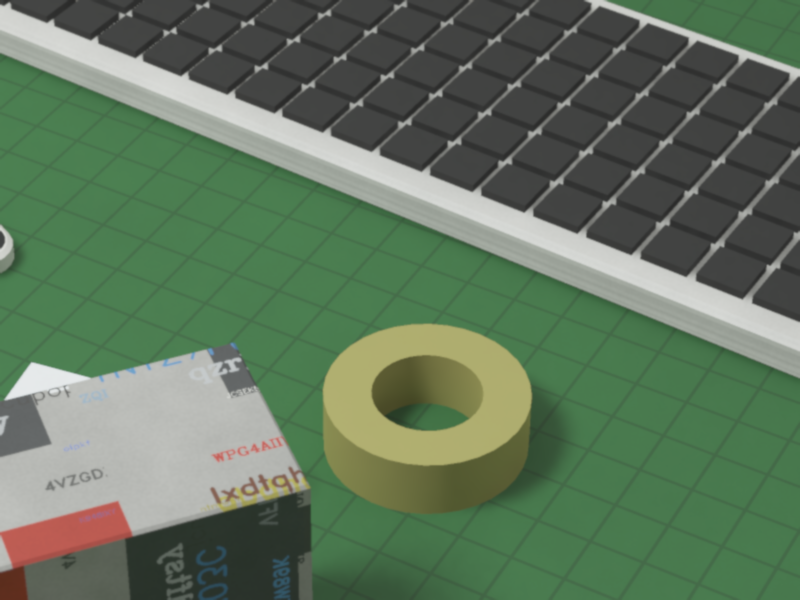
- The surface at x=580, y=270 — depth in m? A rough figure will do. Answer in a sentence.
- The estimated depth of the surface at x=580, y=270 from the camera is 0.77 metres.
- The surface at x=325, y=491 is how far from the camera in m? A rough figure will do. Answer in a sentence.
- Measured from the camera, the surface at x=325, y=491 is 0.71 metres away.
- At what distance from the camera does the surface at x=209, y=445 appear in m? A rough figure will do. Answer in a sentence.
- The camera's distance to the surface at x=209, y=445 comes out to 0.59 metres.
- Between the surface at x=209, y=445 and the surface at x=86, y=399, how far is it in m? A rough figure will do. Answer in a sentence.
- The distance separating the surface at x=86, y=399 and the surface at x=209, y=445 is roughly 0.03 metres.
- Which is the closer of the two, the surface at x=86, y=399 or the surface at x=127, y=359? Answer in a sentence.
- Checking the surface at x=86, y=399 against the surface at x=127, y=359, the one with less depth is the surface at x=86, y=399.
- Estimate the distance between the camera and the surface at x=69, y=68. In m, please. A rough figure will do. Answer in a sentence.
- Looking through the camera, the surface at x=69, y=68 is about 0.85 metres away.
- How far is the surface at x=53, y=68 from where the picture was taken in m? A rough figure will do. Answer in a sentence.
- The estimated depth of the surface at x=53, y=68 from the camera is 0.85 metres.
